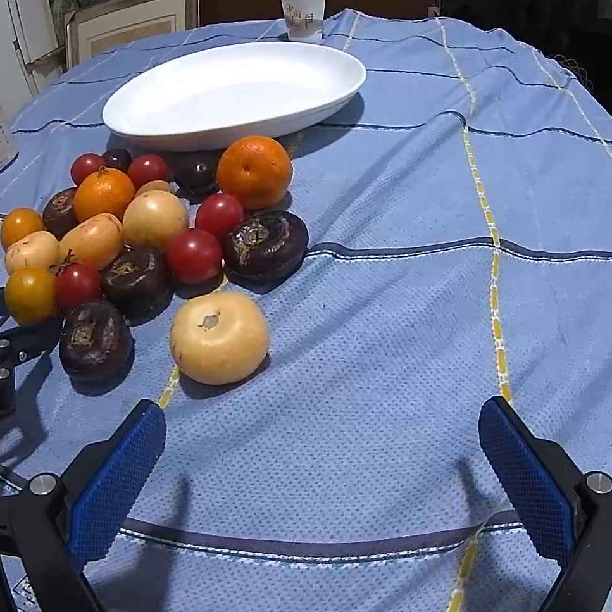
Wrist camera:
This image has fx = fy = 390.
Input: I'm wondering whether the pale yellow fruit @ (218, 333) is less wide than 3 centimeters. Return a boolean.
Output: False
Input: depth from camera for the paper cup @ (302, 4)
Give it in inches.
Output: ~18.2 inches.
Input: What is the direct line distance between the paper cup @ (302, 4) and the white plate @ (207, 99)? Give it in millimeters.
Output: ~260 millimeters.
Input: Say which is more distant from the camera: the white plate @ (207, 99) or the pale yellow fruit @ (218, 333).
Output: The white plate.
